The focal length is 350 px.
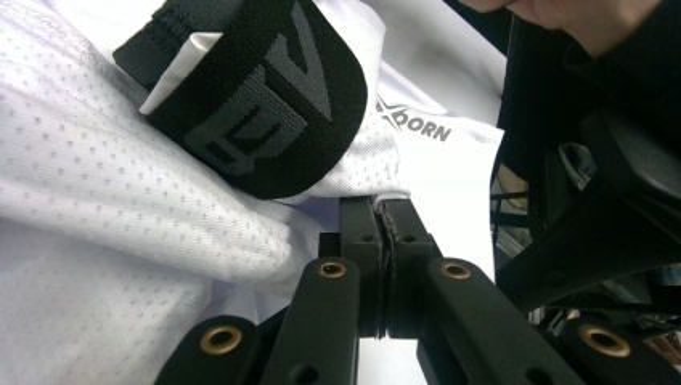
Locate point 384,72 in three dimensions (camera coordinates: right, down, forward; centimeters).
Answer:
(2.7, -7.5, 21.8)

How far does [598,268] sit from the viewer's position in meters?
0.316

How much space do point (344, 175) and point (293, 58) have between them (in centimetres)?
3.9

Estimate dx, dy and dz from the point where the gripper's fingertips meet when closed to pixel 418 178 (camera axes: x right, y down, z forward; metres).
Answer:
(0.032, -0.015, 0.073)

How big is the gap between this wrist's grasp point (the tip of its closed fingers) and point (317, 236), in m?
0.018

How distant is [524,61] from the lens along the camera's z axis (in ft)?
1.071

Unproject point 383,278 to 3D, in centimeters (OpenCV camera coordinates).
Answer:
(1.0, 2.0, 8.2)

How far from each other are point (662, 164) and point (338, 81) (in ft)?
0.895

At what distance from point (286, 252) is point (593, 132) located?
26.7 centimetres

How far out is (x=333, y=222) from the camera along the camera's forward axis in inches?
4.73

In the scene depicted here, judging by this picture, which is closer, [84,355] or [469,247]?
[84,355]

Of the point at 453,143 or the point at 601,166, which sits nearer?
the point at 453,143

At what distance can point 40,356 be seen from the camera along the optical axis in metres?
0.082

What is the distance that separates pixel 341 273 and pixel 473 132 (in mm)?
184

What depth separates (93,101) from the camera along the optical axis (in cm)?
6.8

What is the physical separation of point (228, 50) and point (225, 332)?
4.9 centimetres

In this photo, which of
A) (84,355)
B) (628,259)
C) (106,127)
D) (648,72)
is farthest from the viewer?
(628,259)

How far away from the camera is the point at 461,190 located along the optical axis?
0.661 feet

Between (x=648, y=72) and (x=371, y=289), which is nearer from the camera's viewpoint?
(x=371, y=289)

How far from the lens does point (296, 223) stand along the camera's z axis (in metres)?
0.104

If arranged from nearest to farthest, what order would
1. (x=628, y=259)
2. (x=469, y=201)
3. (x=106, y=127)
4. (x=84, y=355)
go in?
(x=106, y=127)
(x=84, y=355)
(x=469, y=201)
(x=628, y=259)

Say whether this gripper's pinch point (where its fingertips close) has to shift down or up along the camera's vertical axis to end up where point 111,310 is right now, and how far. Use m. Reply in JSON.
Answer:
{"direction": "down", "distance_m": 0.021}

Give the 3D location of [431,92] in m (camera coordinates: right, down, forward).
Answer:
(0.062, -0.069, 0.240)

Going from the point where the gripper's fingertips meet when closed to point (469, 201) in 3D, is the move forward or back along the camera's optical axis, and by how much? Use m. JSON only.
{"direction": "forward", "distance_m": 0.086}

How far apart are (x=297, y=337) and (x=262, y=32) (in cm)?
5.3

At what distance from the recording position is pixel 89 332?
0.287 feet

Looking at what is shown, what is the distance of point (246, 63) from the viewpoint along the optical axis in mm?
65
